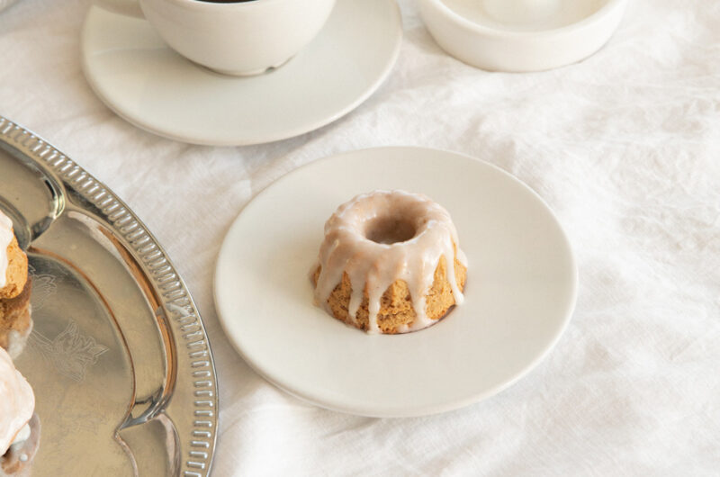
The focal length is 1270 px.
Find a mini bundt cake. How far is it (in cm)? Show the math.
Pixel: (389, 264)
Endpoints: (311, 276), (461, 251)
Size in the image = √((461 - 311)² + (276 - 251)²) = 152 px
Actual size ≈ 7.0 cm
Distance from the camera = focal length × actual size / size in the image = 1270 × 7.0 / 152 = 58.5 cm
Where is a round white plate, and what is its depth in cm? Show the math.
Pixel: (409, 361)
Endpoints: (215, 293), (574, 280)
Size in the image = √((574 - 215)² + (293 - 280)²) = 359 px
Actual size ≈ 16.8 cm
Distance from the camera = focal length × actual size / size in the image = 1270 × 16.8 / 359 = 59.4 cm
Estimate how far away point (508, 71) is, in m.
0.738
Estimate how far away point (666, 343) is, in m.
0.598
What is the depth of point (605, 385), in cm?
58.3
